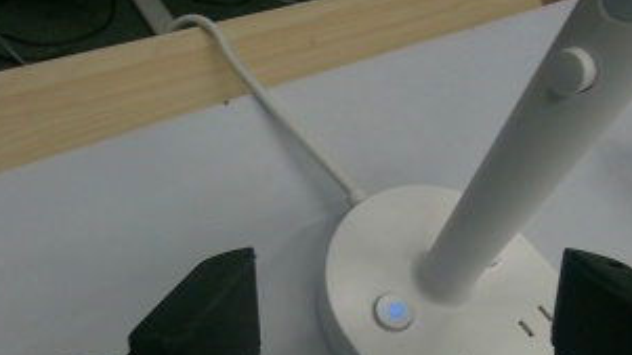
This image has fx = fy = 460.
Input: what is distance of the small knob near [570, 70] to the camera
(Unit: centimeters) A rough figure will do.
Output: 9
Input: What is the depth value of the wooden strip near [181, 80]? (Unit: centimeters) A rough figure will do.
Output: 29
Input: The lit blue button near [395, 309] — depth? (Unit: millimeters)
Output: 179
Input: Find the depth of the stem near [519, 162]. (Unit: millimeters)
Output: 120
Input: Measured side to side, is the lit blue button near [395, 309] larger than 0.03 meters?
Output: no
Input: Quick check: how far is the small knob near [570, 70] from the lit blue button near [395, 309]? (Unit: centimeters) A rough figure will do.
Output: 11
